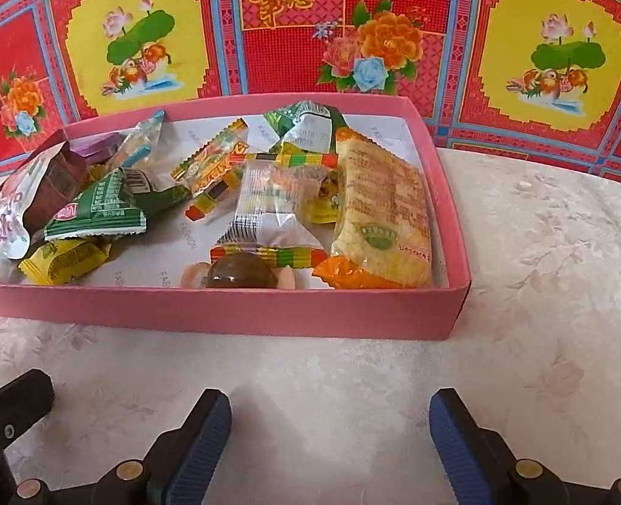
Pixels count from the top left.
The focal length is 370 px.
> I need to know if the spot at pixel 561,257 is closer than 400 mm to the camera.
Yes
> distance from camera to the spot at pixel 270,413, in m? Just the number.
0.118
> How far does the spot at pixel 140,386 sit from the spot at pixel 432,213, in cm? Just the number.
14.7
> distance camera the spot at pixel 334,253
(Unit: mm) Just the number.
135
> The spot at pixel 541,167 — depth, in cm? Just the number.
23.1
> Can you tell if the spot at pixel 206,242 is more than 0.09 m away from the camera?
Yes
